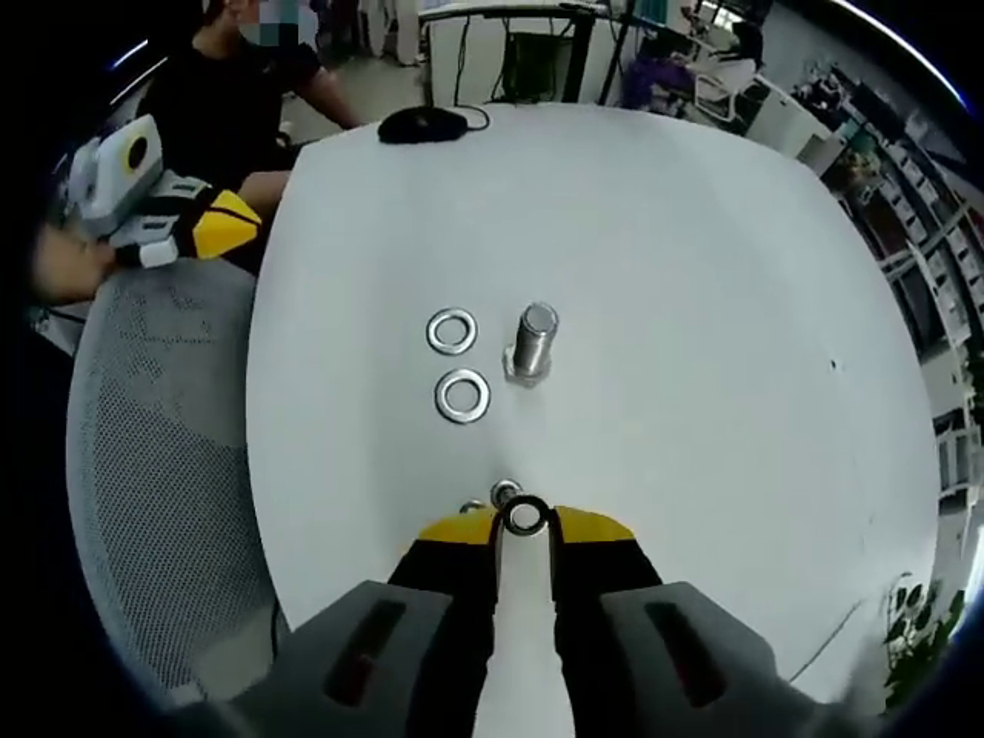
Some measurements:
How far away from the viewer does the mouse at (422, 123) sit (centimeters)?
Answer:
29.6 cm
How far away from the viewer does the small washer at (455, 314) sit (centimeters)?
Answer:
23.2 cm
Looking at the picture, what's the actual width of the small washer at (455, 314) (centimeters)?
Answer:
3.4 cm
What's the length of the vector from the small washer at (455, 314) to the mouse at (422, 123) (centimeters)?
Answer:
26.8 cm
